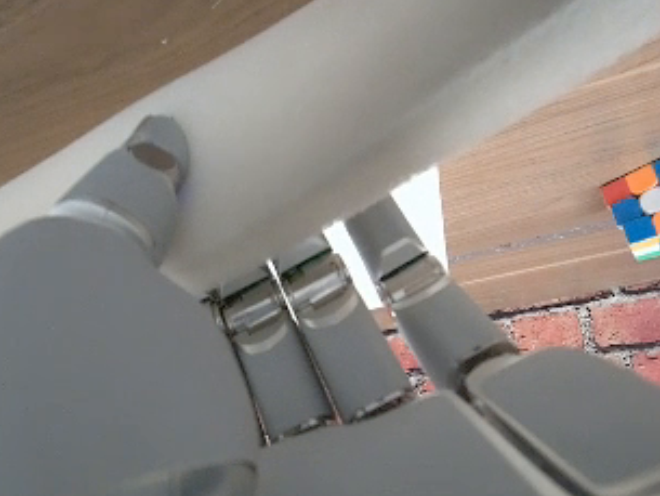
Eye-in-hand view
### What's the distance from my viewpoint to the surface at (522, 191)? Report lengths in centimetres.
about 45.1 cm

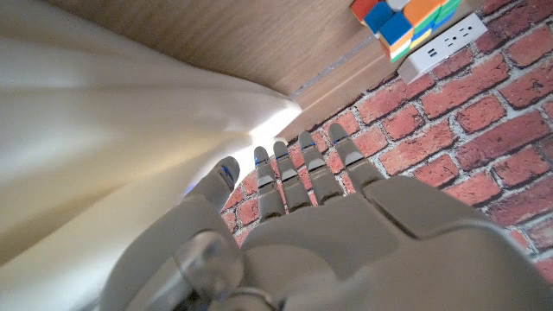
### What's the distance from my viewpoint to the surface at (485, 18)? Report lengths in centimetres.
about 44.8 cm

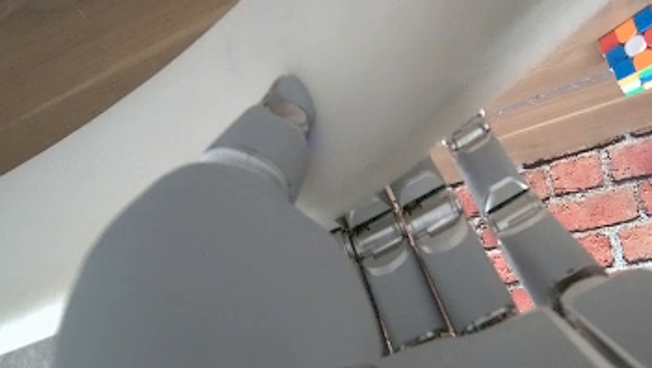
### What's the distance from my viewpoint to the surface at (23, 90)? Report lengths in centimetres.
about 41.4 cm

